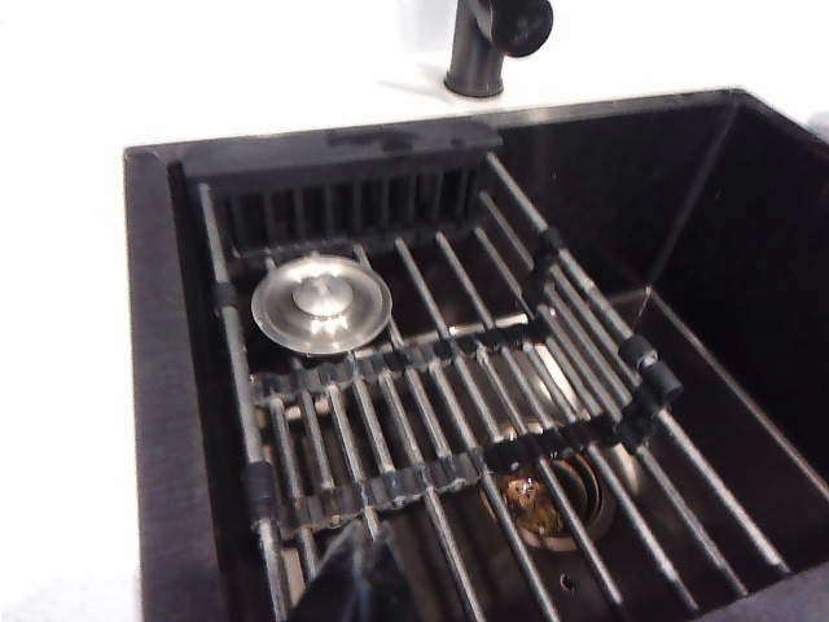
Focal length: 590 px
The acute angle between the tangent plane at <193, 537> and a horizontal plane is 1 deg.
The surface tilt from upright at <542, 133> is 6 deg.
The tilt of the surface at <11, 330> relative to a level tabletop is 0 deg.
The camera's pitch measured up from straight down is 45 deg.
